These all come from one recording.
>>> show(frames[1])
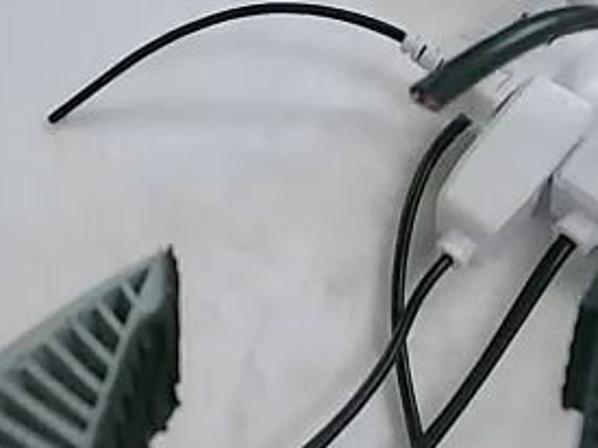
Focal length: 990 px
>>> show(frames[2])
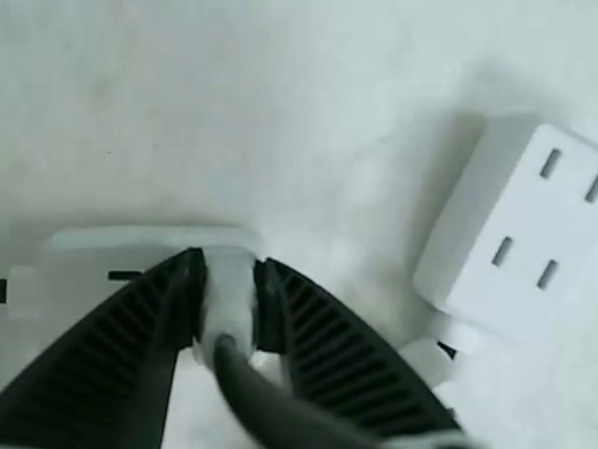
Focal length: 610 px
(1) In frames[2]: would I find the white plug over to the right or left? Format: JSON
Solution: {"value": "right"}
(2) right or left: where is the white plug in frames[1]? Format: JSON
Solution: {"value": "right"}
